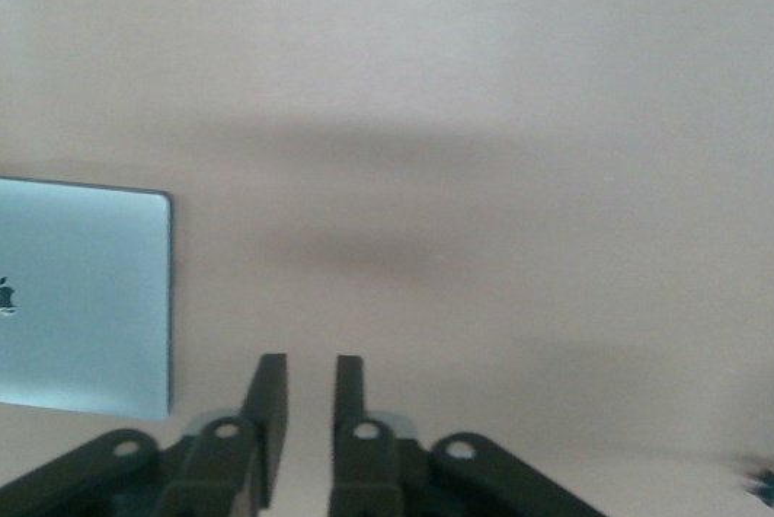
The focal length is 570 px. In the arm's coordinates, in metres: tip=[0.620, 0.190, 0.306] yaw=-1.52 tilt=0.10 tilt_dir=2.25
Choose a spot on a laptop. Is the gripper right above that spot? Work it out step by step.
Laptop: pixel (25, 289)
Going straight down, the gripper lands at: (363, 194)
Offset right in the image ≈ -0.297 m
Offset up in the image ≈ -0.083 m
Image right, in the arm's axes = (cos(yaw), sin(yaw)) = (cos(-1.52), sin(-1.52)) = (0.051, -0.999)
Image up, in the arm's axes = (-sin(yaw), cos(yaw)) = (0.999, 0.051)
Move = offset right · image right + offset up · image up = -0.297 · (0.051, -0.999) + (-0.083) · (0.999, 0.051) = (-0.098, 0.292) m
Target = tip + move = (0.620, 0.190) + (-0.098, 0.292) = (0.522, 0.482) m
Length of the move = √((-0.098)² + 0.292²) = 0.308 m
Lined up (within 0.02 m)? 0.308 ≥ 0.02, so no
